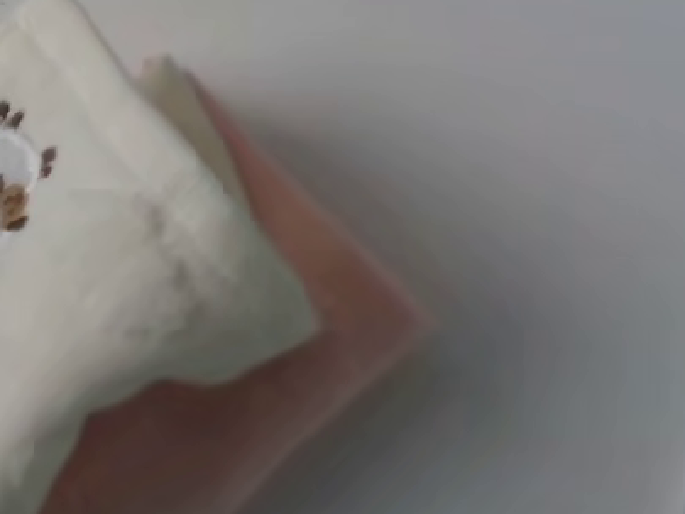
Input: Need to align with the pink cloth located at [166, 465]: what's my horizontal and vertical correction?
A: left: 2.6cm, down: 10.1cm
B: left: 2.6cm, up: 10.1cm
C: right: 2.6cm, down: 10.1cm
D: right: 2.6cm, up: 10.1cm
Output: A
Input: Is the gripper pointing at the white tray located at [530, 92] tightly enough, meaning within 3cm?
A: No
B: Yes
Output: A
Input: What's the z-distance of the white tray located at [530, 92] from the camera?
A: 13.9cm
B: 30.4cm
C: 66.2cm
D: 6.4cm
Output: B
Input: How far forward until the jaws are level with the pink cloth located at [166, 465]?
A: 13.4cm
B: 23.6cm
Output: A
